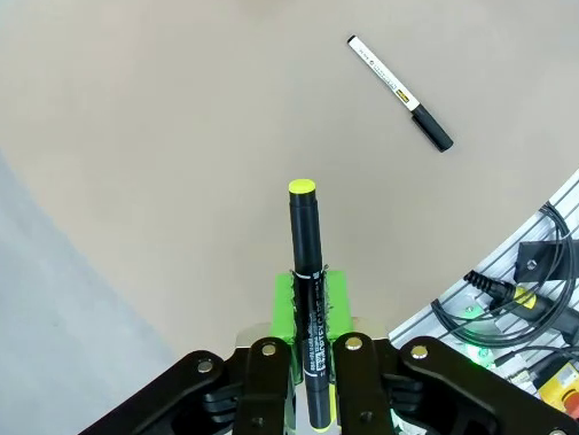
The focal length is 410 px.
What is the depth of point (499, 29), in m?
0.345
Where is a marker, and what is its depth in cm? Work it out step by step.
Pixel: (423, 118)
Opposite edges: (352, 36), (448, 148)
Apparent size = sqrt((448 - 352)^2 + (148 - 36)^2) = 148 px
Physical size ≈ 13.8 cm
Depth = focal length * physical size / apparent size = 410 * 13.8 / 148 = 38.2 cm
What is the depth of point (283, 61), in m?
0.384
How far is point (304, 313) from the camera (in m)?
0.135
